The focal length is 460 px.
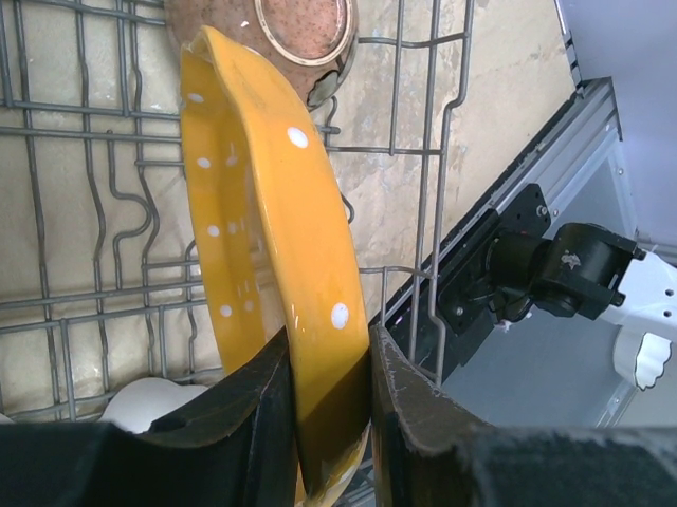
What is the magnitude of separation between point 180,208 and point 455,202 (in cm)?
28.4

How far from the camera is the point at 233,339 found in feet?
0.668

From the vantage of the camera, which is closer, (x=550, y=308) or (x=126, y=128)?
(x=126, y=128)

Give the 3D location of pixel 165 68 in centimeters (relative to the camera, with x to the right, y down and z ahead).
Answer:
(-11.3, -12.2, 30.5)

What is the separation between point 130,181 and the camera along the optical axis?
30.8 centimetres

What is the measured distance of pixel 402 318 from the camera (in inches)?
18.42

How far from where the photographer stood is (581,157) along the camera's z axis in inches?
23.26

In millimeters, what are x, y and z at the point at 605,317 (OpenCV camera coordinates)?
(250, 60, 412)

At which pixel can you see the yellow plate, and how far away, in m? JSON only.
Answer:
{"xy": [268, 191], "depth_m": 0.110}

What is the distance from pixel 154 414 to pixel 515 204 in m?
0.425

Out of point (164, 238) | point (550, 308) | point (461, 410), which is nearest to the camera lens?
point (461, 410)

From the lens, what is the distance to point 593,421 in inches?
30.16

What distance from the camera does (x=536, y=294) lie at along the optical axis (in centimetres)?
43.9

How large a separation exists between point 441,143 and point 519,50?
0.230m

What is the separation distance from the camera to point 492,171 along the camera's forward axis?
507mm

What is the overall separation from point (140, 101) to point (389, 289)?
10.74 inches

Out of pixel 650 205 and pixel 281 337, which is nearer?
pixel 281 337

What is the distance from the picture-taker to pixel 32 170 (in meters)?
0.276
